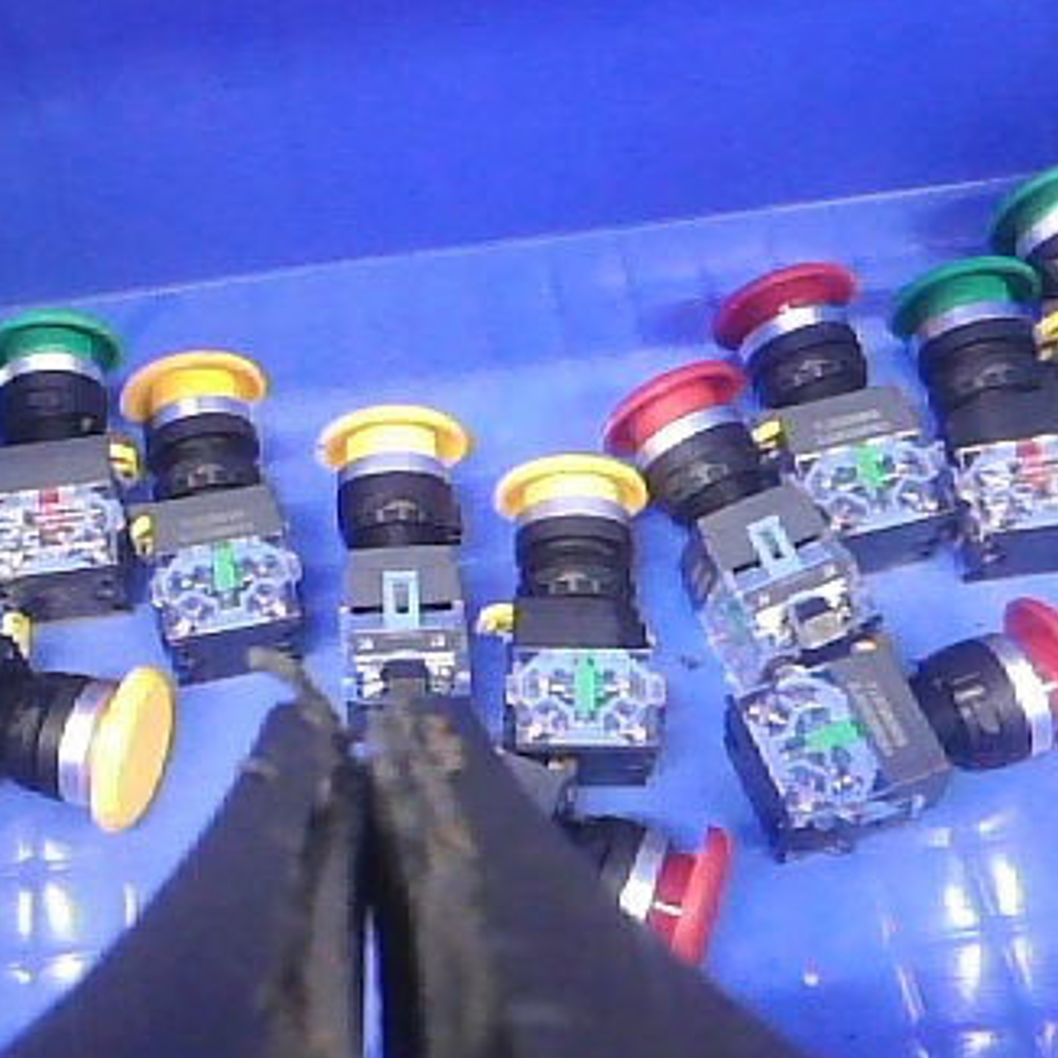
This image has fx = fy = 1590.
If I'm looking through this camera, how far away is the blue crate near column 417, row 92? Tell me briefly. Depth: 40.8 centimeters.
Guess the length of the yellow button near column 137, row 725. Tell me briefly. 3.7 centimeters, roughly.
